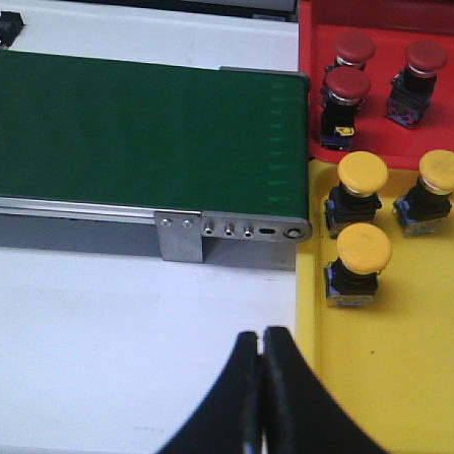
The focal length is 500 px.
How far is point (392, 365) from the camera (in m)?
0.370
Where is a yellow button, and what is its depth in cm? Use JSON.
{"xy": [363, 244], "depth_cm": 33.9}
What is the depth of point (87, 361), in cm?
36.2
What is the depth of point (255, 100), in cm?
41.7
